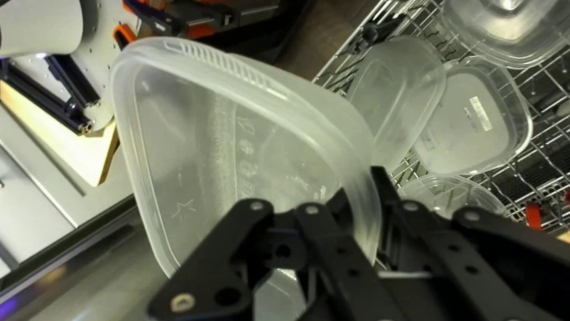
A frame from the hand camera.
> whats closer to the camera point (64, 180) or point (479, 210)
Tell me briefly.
Of point (64, 180) and point (479, 210), nearest the camera position is point (479, 210).
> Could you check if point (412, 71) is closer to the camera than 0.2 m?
No
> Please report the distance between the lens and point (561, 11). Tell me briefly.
The estimated depth of point (561, 11) from the camera is 0.426 m.
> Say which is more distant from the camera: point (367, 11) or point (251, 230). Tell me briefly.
Comparing how far point (367, 11) and point (251, 230) are from the camera, the farther is point (367, 11).
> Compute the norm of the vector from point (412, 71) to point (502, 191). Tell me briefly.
A straight line from point (412, 71) to point (502, 191) would be 0.267 m long.
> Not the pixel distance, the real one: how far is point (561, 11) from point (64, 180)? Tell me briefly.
Taking depth into account, point (561, 11) and point (64, 180) are 1.294 m apart.
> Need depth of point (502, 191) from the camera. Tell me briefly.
Seen from the camera, point (502, 191) lies at a depth of 0.595 m.
